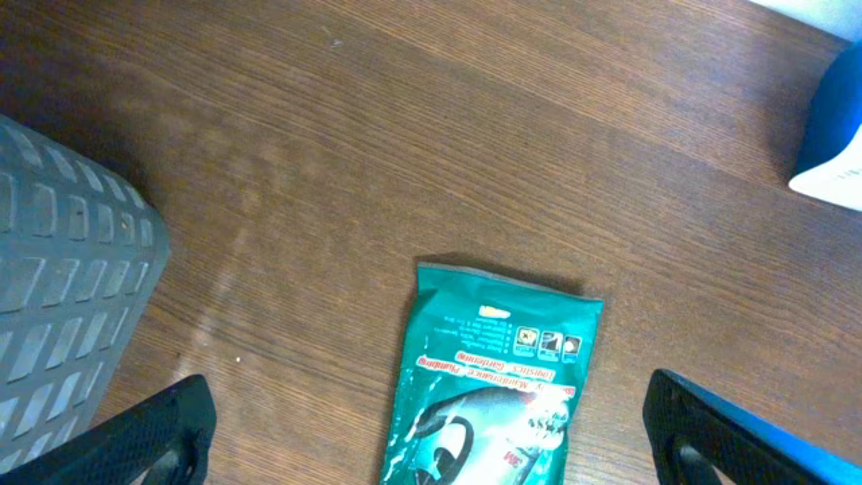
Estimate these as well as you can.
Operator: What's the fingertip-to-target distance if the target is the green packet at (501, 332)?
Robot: 22.5 cm.
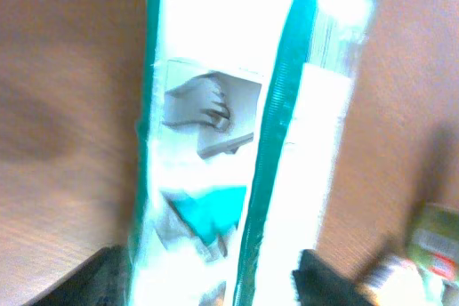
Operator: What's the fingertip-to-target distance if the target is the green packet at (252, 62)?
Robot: 9.0 cm.
